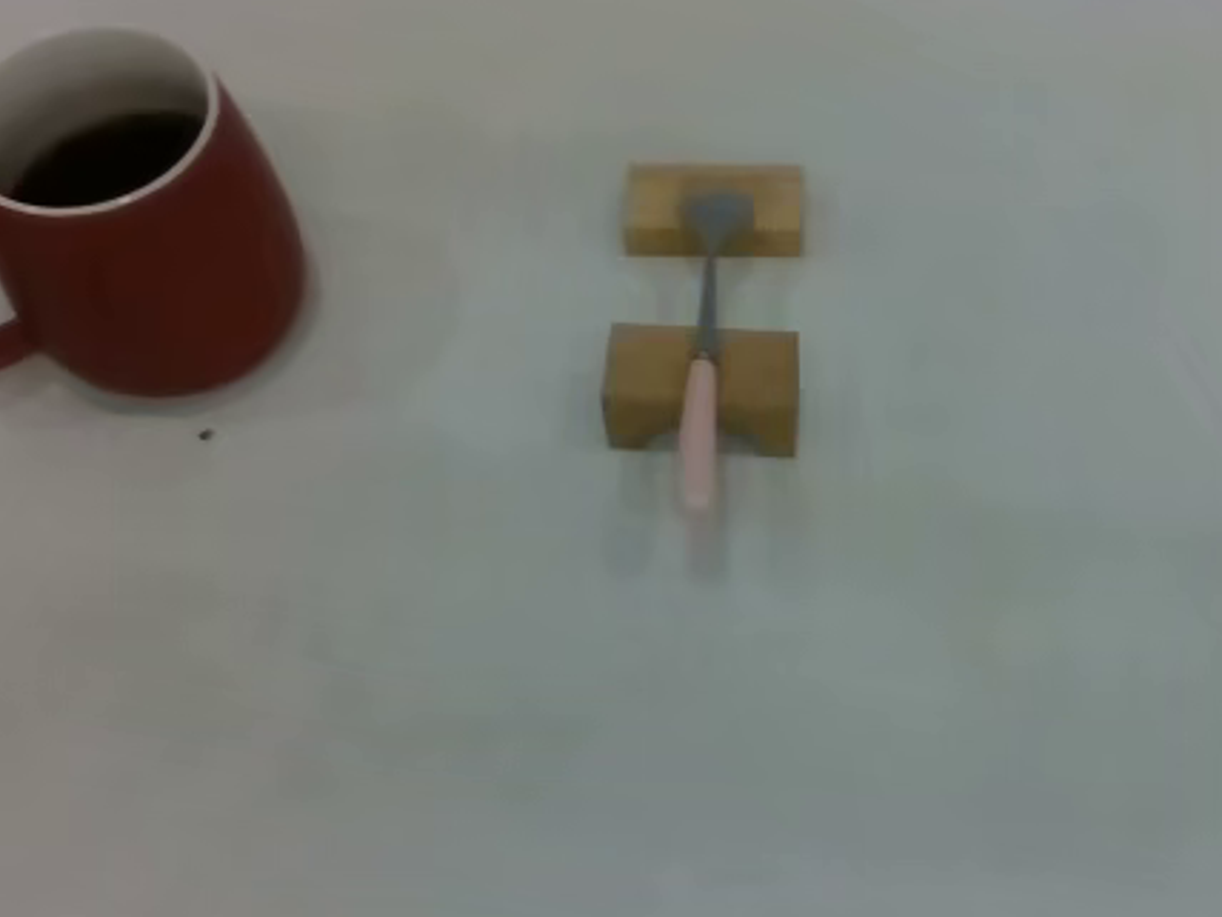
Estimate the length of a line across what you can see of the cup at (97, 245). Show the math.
Actual size ≈ 10.9 cm
Edges: (86, 381), (115, 28)
Apparent size = √((115 - 86)² + (381 - 28)²) = 354 px
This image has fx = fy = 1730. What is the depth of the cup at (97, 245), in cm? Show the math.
Distance = focal length · actual size / apparent size = 1730 · 10.9 / 354 = 53.3 cm
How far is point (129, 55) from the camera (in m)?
0.538
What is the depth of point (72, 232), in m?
0.506
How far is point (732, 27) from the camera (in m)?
0.652
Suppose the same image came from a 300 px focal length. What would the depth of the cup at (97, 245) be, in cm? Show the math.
Distance = focal length · actual size / apparent size = 300 · 10.9 / 354 = 9.2 cm
